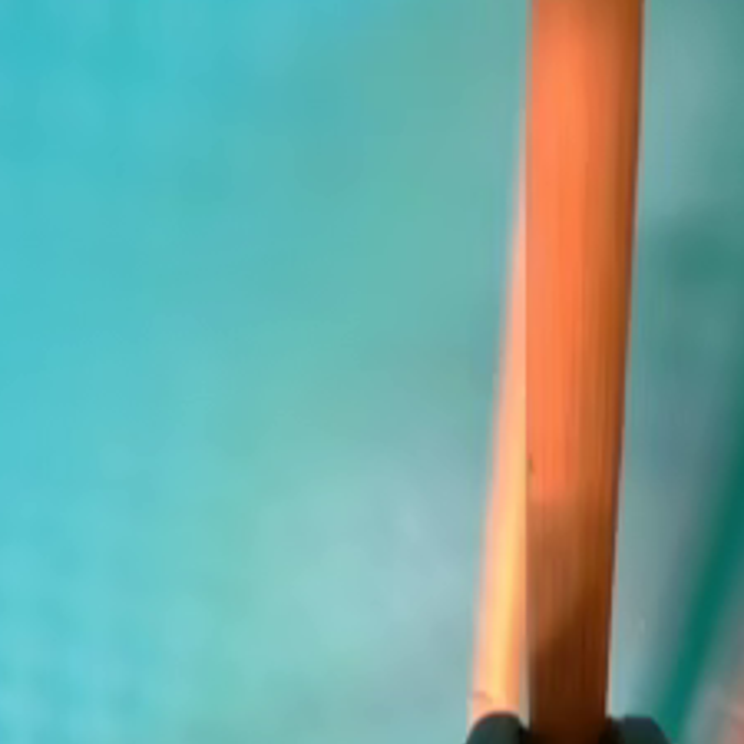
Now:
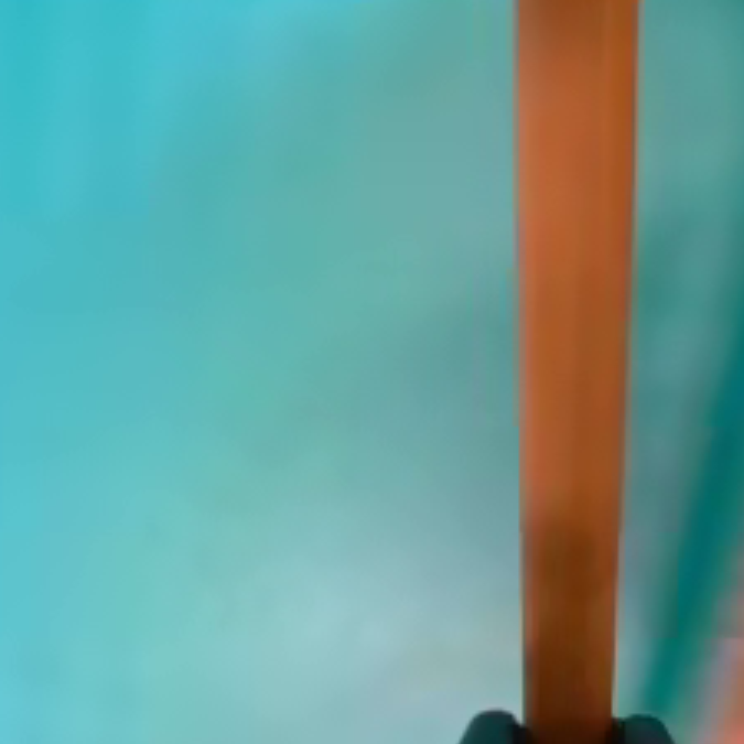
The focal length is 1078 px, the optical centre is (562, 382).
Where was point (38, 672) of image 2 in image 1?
[56, 554]
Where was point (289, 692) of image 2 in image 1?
[311, 584]
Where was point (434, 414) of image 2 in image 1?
[465, 280]
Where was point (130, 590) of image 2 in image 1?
[147, 468]
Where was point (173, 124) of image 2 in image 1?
out of view
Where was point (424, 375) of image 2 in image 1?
[454, 235]
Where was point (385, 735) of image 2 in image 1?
[411, 634]
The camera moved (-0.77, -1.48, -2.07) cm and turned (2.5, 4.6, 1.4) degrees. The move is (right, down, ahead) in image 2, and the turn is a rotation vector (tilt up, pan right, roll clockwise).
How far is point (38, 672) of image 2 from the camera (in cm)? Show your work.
Same point in image 1: (56, 554)
Lens distortion: small
Corrected for the turn = (56, 554) rotated by (-2.5, -4.6, -1.4) degrees = (-54, 625)
Shift in x = -54 - 38 = -92 px
Pixels from centre = -54 - 562 = -616 px
Depth = (focal length × move right - pixels from centre × move ahead) / shift = (1078 × (-0.77) - (-616) × (-2.07)) / (-92) = (-830.06 - 1275.12) / (-92) = -2105.18 / (-92) = 22.9 cm
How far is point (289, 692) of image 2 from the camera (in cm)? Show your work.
Same point in image 1: (311, 584)
Lens distortion: small
Corrected for the turn = (311, 584) rotated by (-2.5, -4.6, -1.4) degrees = (221, 646)
Shift in x = 221 - 289 = -68 px
Pixels from centre = 221 - 562 = -341 px
Depth = (focal length × move right - pixels from centre × move ahead) / shift = (1078 × (-0.77) - (-341) × (-2.07)) / (-68) = (-830.06 - 705.87) / (-68) = -1535.93 / (-68) = 22.6 cm
